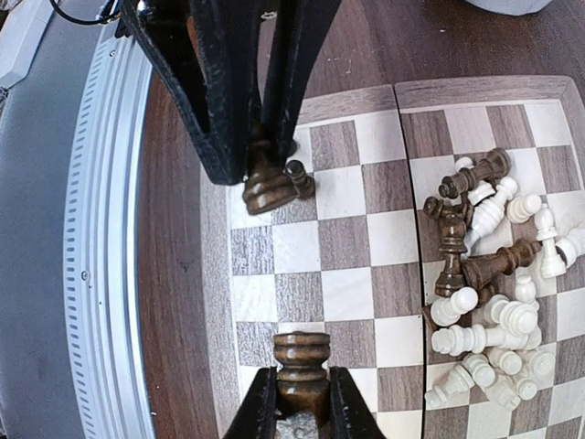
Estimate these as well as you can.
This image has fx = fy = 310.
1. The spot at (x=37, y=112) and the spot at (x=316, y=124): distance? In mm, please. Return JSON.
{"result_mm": 486}
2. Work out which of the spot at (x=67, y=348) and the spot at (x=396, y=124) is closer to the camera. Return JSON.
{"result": "spot at (x=396, y=124)"}
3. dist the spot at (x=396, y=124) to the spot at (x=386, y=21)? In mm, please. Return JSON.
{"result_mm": 115}
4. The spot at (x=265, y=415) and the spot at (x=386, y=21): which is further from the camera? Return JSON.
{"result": "spot at (x=386, y=21)"}
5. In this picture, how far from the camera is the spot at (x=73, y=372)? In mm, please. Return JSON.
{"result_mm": 266}
